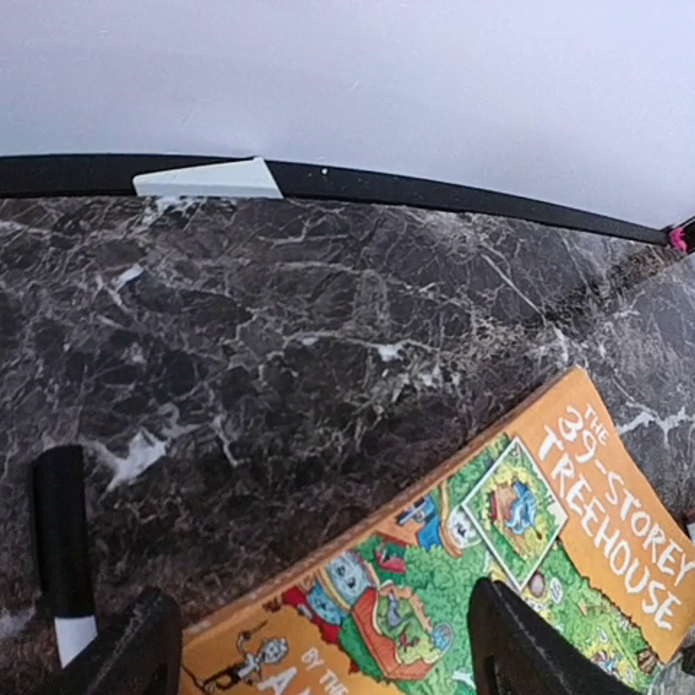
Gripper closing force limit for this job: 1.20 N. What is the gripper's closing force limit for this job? The closing force limit is 1.20 N.
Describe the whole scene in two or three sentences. A dark marbled surface with pale veins has a colourful orange and green children's book lying on it, along with a black and white pen-like item. Behind them is a plain pale panel with a black edge and a small white piece against it. Two dark gripper fingers show at the bottom of the view.
Should the end effector go left or right so it's aligned with the black marker located at (x=60, y=537)? Left.
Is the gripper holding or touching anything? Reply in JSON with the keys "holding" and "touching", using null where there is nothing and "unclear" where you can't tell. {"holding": null, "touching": "unclear"}
